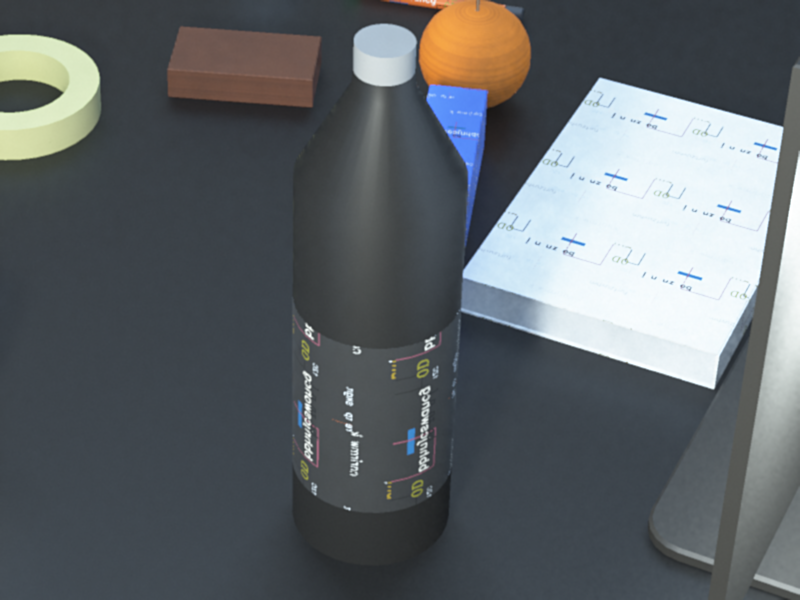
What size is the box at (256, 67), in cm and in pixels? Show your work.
Physical size ~ 10.3 cm
Opposite edges: (170, 61), (318, 72)
Size in pixels = sqrt((318 - 170)**2 + (72 - 61)**2) = 148 px
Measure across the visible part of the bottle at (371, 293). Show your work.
Physical size ~ 8.6 cm
Opposite edges: (293, 293), (461, 295)
Size in pixels = sqrt((461 - 293)**2 + (295 - 293)**2) = 168 px
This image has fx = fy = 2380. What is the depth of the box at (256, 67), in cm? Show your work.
Distance from the camera = focal length * physical size / size in pixels = 2380 * 10.3 / 148 = 165.6 cm
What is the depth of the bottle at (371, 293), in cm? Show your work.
Distance from the camera = focal length * physical size / size in pixels = 2380 * 8.6 / 168 = 121.8 cm
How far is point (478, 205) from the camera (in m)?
1.562
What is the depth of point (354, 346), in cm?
120.6
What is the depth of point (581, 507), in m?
1.343
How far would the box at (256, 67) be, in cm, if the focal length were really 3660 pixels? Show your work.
Distance from the camera = focal length * physical size / size in pixels = 3660 * 10.3 / 148 = 254.7 cm
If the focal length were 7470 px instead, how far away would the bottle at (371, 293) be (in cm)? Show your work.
Distance from the camera = focal length * physical size / size in pixels = 7470 * 8.6 / 168 = 382.4 cm
